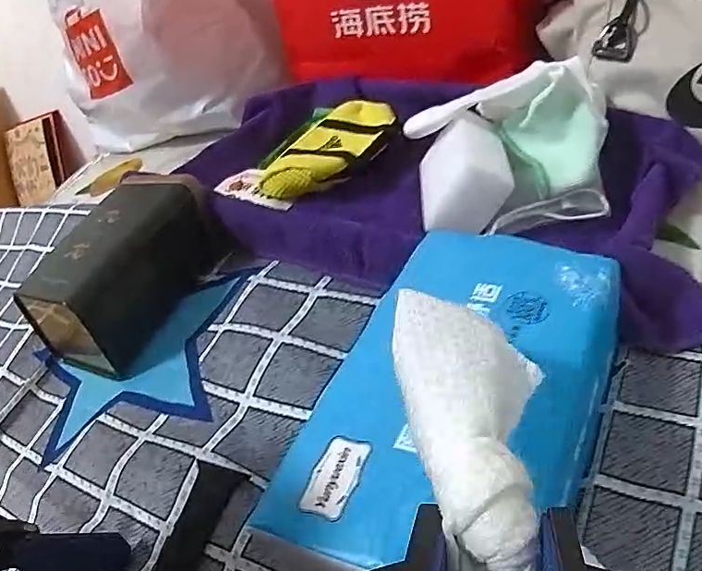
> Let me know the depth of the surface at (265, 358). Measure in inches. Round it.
12 inches
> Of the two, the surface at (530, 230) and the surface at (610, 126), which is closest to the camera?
the surface at (530, 230)
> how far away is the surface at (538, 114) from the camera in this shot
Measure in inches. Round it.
12 inches
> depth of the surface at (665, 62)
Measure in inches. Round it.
13 inches
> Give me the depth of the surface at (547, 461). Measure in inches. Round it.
6 inches
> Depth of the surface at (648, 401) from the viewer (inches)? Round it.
9 inches
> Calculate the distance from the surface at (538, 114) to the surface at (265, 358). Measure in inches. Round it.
8 inches
